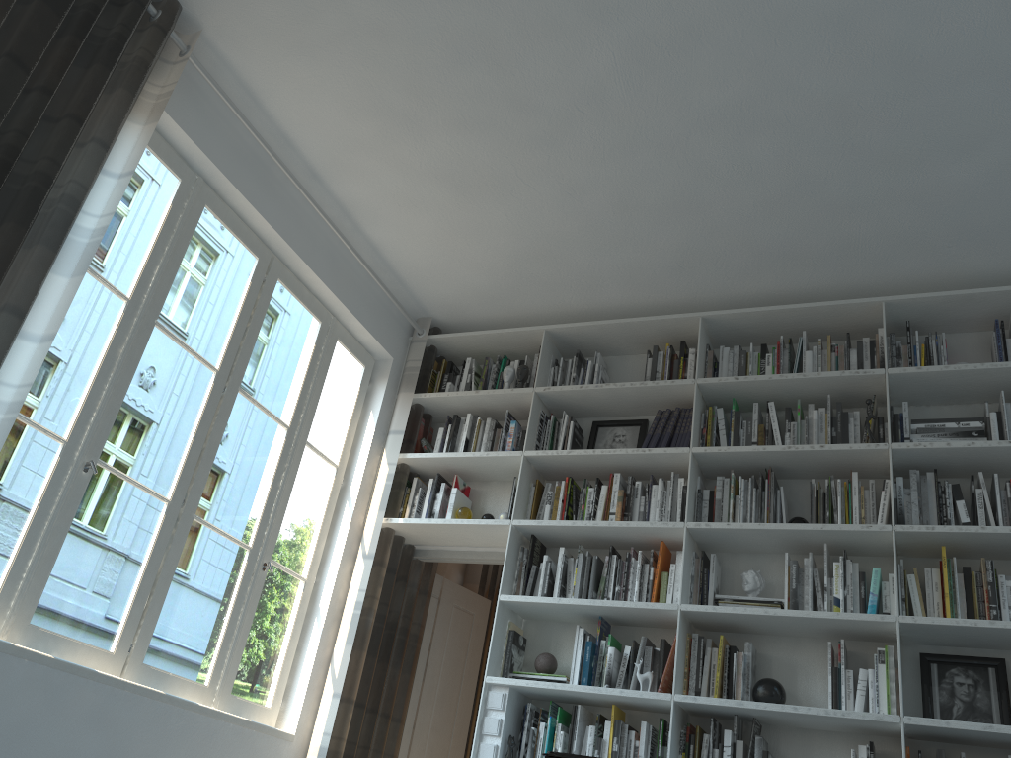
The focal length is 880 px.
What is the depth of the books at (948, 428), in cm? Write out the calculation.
Opposite edges: (910, 428), (985, 428)
Actual size: about 32.8 cm
Size in the image = 985 - 910 = 75 px
Depth = focal length * actual size / size in the image = 880 * 32.8 / 75 = 384.9 cm
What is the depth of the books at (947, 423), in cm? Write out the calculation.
Opposite edges: (911, 423), (984, 424)
Actual size: about 31.9 cm
Size in the image = sqrt((984 - 911)^2 + (424 - 423)^2) = 73 px
Depth = focal length * actual size / size in the image = 880 * 31.9 / 73 = 384.5 cm
